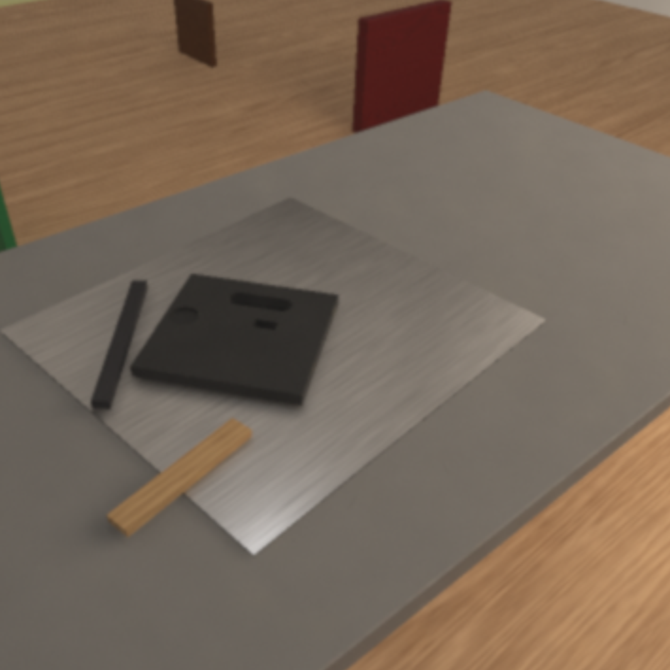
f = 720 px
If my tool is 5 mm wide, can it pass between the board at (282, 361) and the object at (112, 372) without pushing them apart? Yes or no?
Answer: yes
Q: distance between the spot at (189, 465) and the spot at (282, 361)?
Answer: 137 mm
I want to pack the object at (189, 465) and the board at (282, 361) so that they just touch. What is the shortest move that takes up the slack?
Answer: 35 mm
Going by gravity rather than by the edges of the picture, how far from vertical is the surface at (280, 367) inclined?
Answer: 90 degrees
